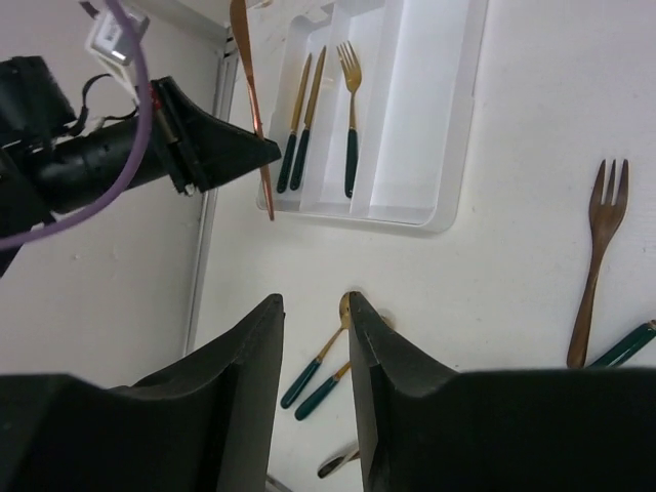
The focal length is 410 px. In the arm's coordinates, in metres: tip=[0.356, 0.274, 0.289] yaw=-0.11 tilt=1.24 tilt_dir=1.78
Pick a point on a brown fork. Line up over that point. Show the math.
Brown fork: at (607, 214)
Spot straight below the gripper: (535, 324)
Offset right in the image ≈ 0.064 m
Offset up in the image ≈ 0.078 m
Image right, in the arm's axes = (cos(yaw), sin(yaw)) = (cos(-0.11), sin(-0.11)) = (0.994, -0.110)
Image up, in the arm's axes = (-sin(yaw), cos(yaw)) = (0.110, 0.994)
Move = offset right × image right + offset up × image up = 0.064 × (0.994, -0.110) + 0.078 × (0.110, 0.994) = (0.072, 0.070) m
Goal = tip + move = (0.356, 0.274) + (0.072, 0.070) = (0.428, 0.344) m
Distance to move = √(0.072² + 0.070²) = 0.100 m
Lined up before moving (within 0.02 m)? 0.100 ≥ 0.02, so no
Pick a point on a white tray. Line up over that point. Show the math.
White tray: at (417, 46)
Spot straight below the gripper: (535, 324)
Offset right in the image ≈ -0.077 m
Offset up in the image ≈ 0.302 m
Image right, in the arm's axes = (cos(yaw), sin(yaw)) = (cos(-0.11), sin(-0.11)) = (0.994, -0.110)
Image up, in the arm's axes = (-sin(yaw), cos(yaw)) = (0.110, 0.994)
Move = offset right × image right + offset up × image up = -0.077 × (0.994, -0.110) + 0.302 × (0.110, 0.994) = (-0.043, 0.309) m
Goal = tip + move = (0.356, 0.274) + (-0.043, 0.309) = (0.313, 0.583) m
Distance to move = √((-0.043)² + 0.309²) = 0.312 m
Lined up before moving (within 0.02 m)? 0.312 ≥ 0.02, so no
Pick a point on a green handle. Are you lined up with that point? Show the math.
Green handle: at (315, 399)
Spot straight below the gripper: (535, 324)
Offset right in the image ≈ -0.253 m
Offset up in the image ≈ -0.076 m
Image right, in the arm's axes = (cos(yaw), sin(yaw)) = (cos(-0.11), sin(-0.11)) = (0.994, -0.110)
Image up, in the arm's axes = (-sin(yaw), cos(yaw)) = (0.110, 0.994)
Move = offset right × image right + offset up × image up = -0.253 × (0.994, -0.110) + (-0.076) × (0.110, 0.994) = (-0.260, -0.048) m
Goal = tip + move = (0.356, 0.274) + (-0.260, -0.048) = (0.096, 0.226) m
Distance to move = √((-0.260)² + (-0.048)²) = 0.264 m
Lined up (within 0.02 m)? 0.264 ≥ 0.02, so no
